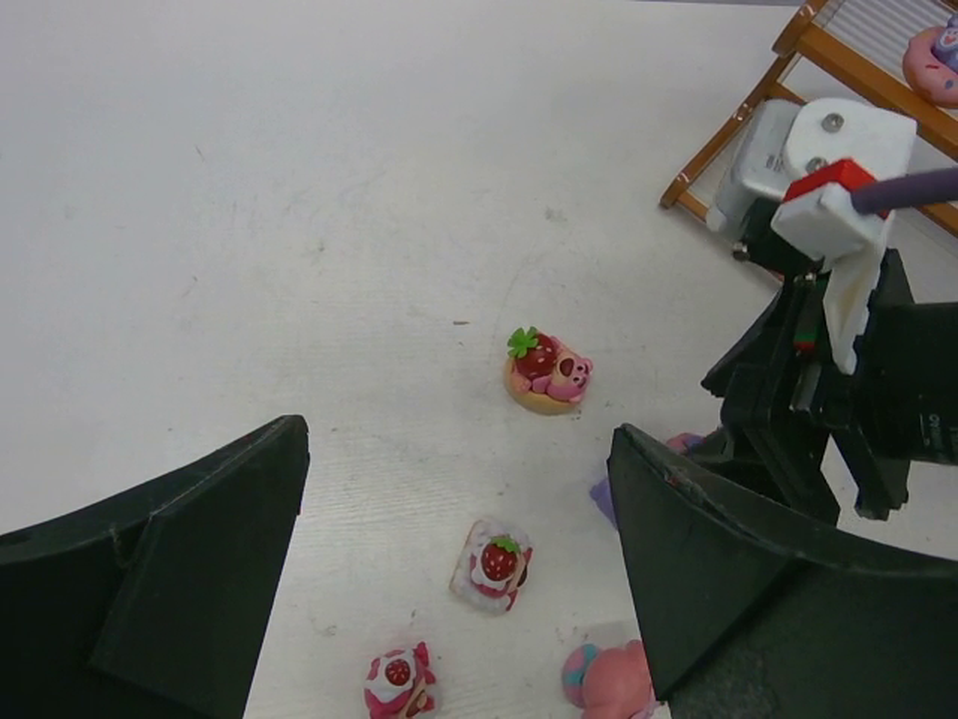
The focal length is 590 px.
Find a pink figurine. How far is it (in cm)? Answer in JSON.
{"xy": [547, 378], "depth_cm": 40.8}
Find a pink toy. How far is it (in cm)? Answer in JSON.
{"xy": [606, 682], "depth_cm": 33.4}
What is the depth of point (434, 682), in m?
0.35
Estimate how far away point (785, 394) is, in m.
0.19
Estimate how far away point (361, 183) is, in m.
0.49
